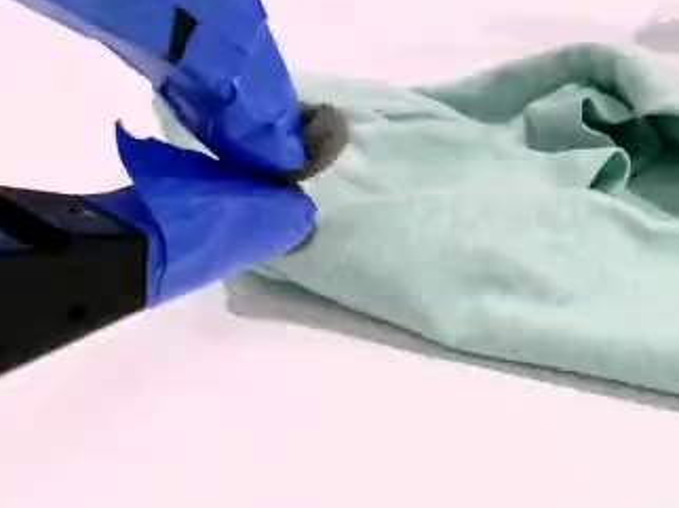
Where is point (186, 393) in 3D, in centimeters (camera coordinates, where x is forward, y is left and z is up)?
(22.0, 3.6, -3.6)

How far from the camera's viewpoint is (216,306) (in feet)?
0.846

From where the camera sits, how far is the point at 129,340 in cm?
24.6

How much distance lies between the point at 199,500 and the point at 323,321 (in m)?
0.070

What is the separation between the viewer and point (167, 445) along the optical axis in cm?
20.2

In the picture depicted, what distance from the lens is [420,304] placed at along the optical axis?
223mm

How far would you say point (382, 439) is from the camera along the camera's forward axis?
0.637 feet

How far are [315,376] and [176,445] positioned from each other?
36mm

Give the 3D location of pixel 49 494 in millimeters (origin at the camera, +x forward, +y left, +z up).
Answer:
(193, 58, -53)

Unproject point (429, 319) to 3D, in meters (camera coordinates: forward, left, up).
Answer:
(0.221, -0.022, -0.018)

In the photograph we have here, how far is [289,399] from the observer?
212mm

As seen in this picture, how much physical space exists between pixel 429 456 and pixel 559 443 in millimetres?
27

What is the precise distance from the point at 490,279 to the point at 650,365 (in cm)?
4.5

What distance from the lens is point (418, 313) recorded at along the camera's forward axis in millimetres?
224

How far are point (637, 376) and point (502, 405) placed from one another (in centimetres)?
3.0

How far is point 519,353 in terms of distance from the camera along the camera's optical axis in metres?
0.210

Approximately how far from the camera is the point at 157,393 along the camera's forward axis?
22.2 centimetres
